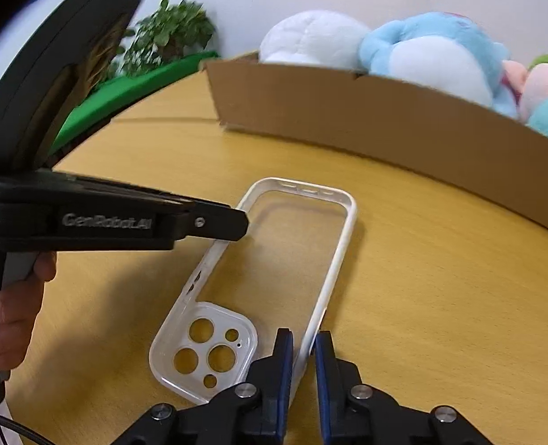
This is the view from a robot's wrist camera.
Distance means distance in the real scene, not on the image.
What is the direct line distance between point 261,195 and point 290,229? 47 millimetres
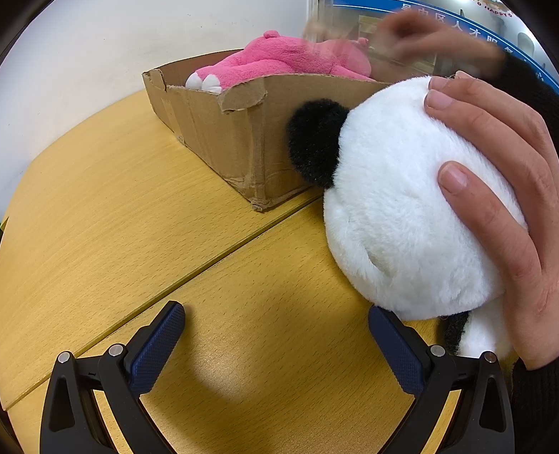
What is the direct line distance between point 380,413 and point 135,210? 218 millimetres
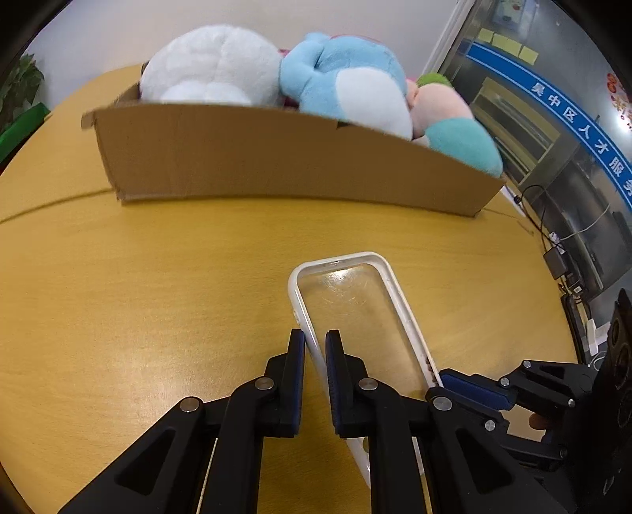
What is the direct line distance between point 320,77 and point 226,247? 171 millimetres
